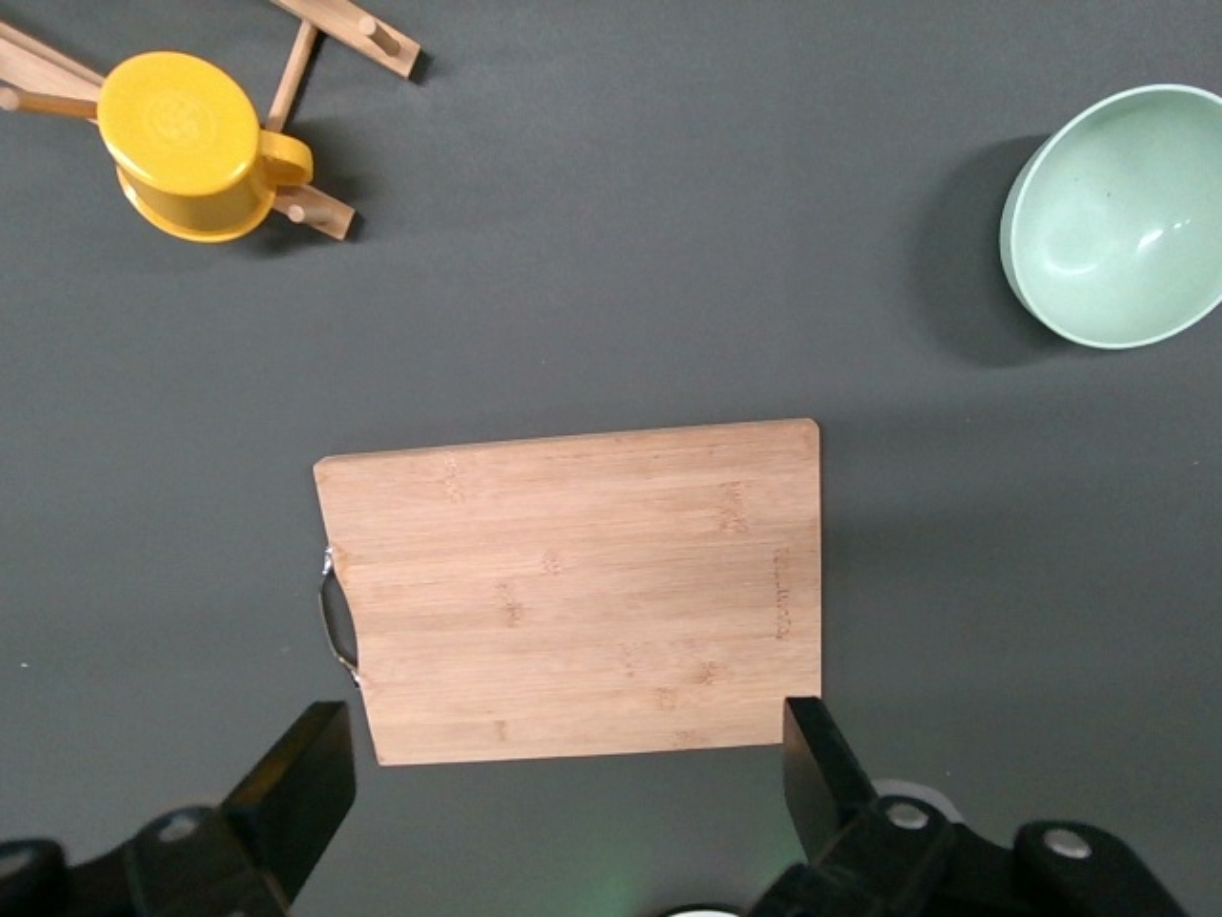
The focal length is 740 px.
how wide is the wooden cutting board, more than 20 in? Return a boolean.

false

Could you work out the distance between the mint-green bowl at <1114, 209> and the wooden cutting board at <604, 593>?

15.6 in

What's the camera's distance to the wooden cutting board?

20.0 in

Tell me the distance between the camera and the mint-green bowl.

17.2 in

